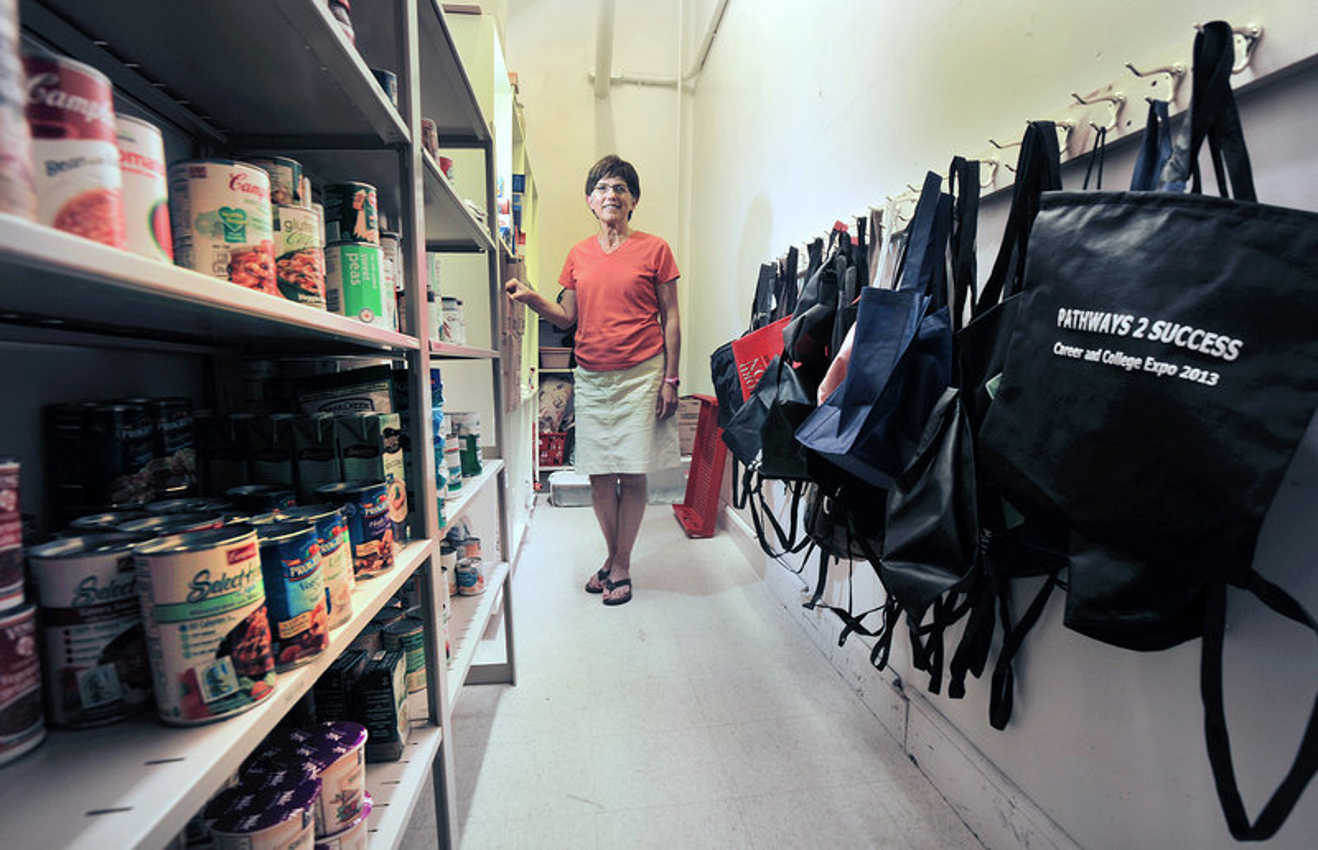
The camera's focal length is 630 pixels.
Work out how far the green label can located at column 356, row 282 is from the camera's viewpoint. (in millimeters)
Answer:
Looks like 739mm.
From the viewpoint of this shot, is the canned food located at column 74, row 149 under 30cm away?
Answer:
No
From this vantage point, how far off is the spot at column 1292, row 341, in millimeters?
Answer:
Roughly 537mm from the viewpoint.
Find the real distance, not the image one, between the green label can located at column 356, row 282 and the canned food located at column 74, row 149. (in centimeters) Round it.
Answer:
Looks like 33cm.
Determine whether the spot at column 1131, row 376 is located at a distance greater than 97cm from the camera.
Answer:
No
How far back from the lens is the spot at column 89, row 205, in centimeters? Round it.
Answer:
Somewhere near 42cm.
